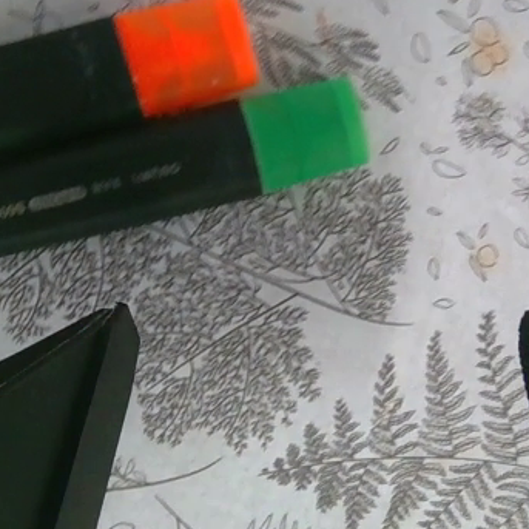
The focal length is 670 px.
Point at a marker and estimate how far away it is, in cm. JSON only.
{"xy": [105, 74], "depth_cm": 16.7}
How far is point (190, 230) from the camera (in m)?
0.192
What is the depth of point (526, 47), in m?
0.215
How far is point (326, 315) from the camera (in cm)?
20.6
